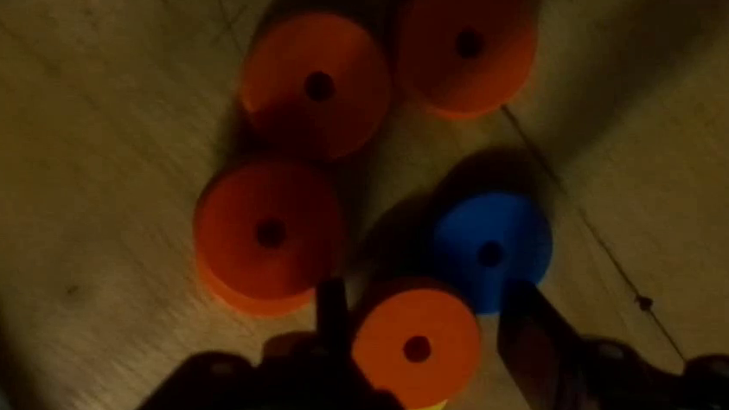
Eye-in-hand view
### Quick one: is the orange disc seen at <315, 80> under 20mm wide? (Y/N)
N.

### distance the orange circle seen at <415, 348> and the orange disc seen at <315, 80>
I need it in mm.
73mm.

